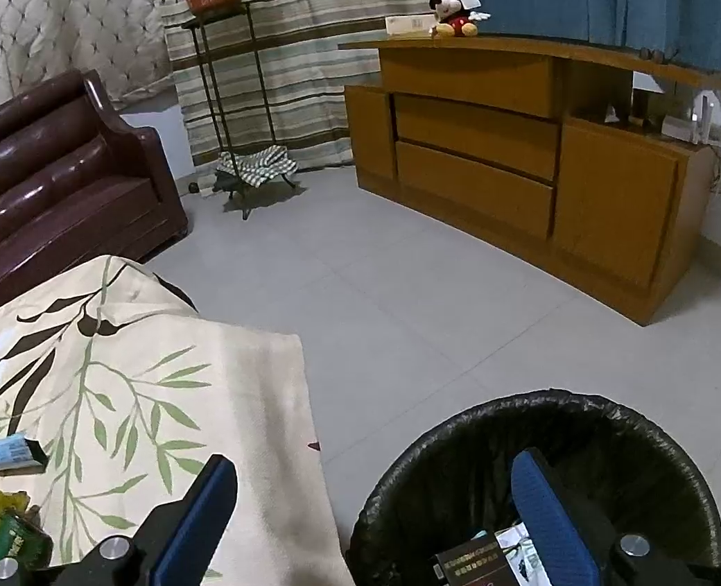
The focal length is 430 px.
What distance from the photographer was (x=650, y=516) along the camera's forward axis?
0.744 feet

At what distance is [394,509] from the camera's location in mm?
260

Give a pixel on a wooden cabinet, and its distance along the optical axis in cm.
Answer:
(506, 161), 116.5 cm

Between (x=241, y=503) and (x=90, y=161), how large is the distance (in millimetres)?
2154

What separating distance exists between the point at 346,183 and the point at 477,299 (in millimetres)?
1075

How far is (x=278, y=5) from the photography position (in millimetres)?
1702

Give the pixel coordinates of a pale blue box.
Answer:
(3, 454)

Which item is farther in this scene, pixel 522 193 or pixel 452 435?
pixel 522 193

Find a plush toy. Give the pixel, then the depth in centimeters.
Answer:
(454, 16), 121.2 centimeters

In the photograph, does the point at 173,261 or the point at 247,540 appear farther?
the point at 173,261

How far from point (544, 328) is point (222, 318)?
3.111 ft

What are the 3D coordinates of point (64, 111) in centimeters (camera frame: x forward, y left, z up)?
(162.5, 148.3, 97.2)

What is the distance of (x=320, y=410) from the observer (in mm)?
937

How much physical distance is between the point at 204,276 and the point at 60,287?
1189 millimetres

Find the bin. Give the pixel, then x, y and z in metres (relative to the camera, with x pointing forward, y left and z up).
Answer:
[679, 460], at (0.214, -0.220, -0.106)

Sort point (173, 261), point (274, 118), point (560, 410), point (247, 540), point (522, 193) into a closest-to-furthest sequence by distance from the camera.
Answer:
point (247, 540)
point (560, 410)
point (522, 193)
point (173, 261)
point (274, 118)

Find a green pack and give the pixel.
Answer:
(21,539)

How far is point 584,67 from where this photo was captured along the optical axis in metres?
0.879

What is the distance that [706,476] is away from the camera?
24.01 inches

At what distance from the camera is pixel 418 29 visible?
130.9cm

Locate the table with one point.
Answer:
(229, 439)

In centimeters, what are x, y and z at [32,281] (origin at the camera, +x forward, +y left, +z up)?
(126.4, 124.3, 9.3)

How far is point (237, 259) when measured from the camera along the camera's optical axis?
1577mm
